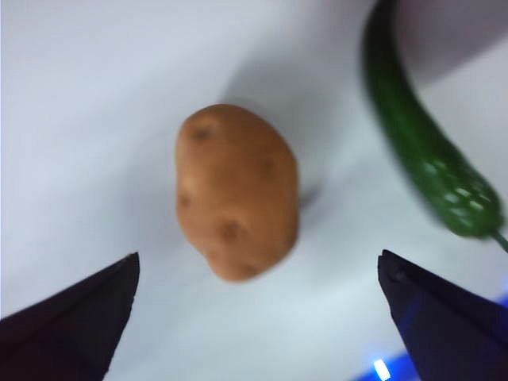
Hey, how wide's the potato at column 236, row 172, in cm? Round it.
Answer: Somewhere near 6 cm.
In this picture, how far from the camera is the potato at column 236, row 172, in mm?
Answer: About 156 mm.
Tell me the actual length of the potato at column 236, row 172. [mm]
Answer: Roughly 84 mm at its longest.
